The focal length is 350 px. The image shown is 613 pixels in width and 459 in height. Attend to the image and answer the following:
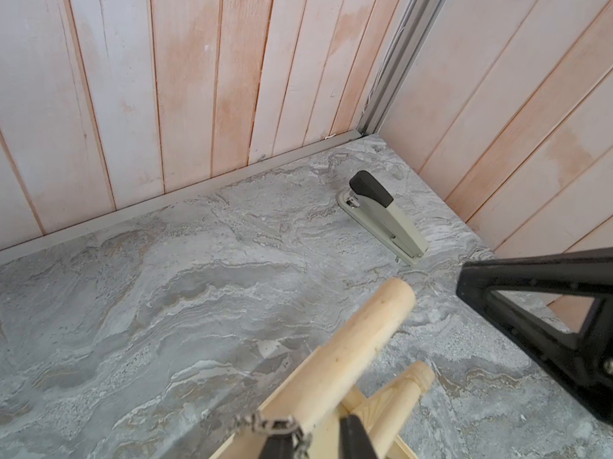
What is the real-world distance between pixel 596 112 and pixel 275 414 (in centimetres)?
55.8

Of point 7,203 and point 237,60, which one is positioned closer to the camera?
point 7,203

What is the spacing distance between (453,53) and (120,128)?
0.494 metres

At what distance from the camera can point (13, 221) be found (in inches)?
13.79

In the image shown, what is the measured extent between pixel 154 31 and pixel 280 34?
15.2 centimetres

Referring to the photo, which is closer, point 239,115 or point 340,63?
point 239,115

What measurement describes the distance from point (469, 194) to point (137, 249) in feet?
1.746

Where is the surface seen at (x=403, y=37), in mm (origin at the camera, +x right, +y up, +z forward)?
(159, 294, 568)

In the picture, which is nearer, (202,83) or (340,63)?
(202,83)

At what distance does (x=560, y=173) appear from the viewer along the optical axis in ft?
1.646

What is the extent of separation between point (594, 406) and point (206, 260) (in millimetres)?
364

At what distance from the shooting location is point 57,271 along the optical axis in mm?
360

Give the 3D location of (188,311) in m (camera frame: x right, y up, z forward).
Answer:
(-0.125, -0.083, 0.374)

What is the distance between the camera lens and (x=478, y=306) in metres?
0.167

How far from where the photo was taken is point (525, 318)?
162mm

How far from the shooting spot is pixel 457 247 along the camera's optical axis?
1.829 feet

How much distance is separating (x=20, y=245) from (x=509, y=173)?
657 mm

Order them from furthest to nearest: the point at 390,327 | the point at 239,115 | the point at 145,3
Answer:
the point at 239,115 > the point at 145,3 > the point at 390,327

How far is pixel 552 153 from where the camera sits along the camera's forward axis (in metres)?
0.500

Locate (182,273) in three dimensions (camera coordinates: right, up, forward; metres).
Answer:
(-0.140, -0.047, 0.397)

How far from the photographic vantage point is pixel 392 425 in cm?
22.2

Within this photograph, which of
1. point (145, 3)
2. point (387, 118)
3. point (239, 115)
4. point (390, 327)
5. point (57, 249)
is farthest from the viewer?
point (387, 118)

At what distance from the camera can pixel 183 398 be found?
0.327m
